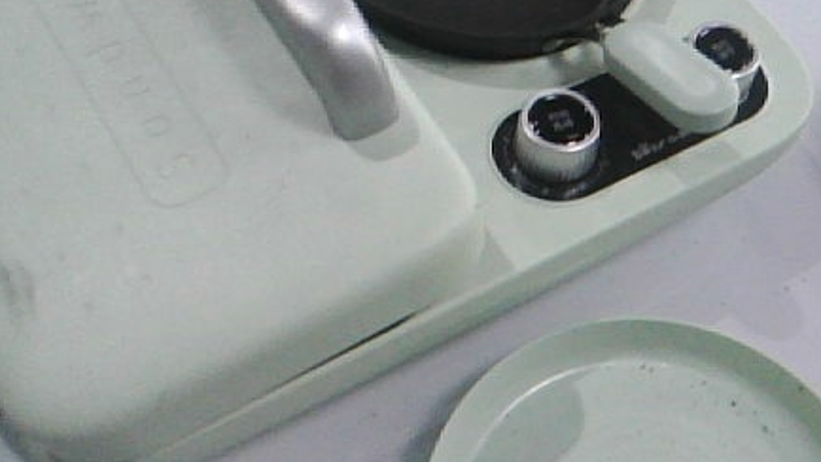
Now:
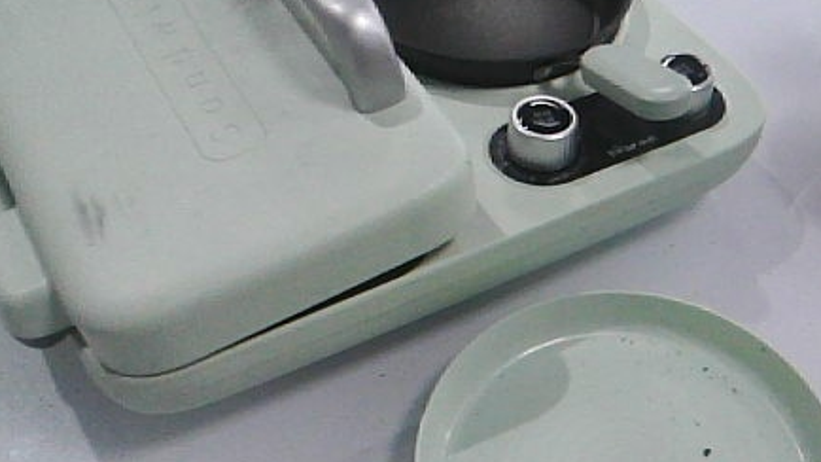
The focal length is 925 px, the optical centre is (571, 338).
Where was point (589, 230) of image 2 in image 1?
[608, 246]
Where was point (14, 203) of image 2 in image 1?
out of view
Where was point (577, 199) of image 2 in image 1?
[598, 219]
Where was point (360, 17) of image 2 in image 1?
[340, 28]
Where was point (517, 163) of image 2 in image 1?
[527, 171]
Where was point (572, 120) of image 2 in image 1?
[593, 124]
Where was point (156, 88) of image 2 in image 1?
[89, 99]
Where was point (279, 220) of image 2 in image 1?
[250, 289]
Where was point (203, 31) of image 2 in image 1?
[143, 16]
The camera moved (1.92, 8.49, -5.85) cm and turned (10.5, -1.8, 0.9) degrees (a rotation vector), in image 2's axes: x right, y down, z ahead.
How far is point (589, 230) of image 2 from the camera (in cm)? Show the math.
Same point in image 1: (608, 246)
Lens distortion: small
Corrected for the turn = (608, 246) rotated by (-10.5, 1.8, -0.9) degrees = (637, 415)
Shift in y = 415 - 230 = 185 px
Pixels from centre = 415 - 338 = 77 px
Depth = (focal length * move down - pixels from centre * move ahead) / shift = (925 * 8.49 - 77 * (-5.85)) / 185 = (7853.25 - (-450.45)) / 185 = 8303.7 / 185 = 44.9 cm
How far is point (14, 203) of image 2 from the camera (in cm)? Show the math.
Same point in image 1: out of view, so can't triangulate
Estimated depth ~ 38.0 cm
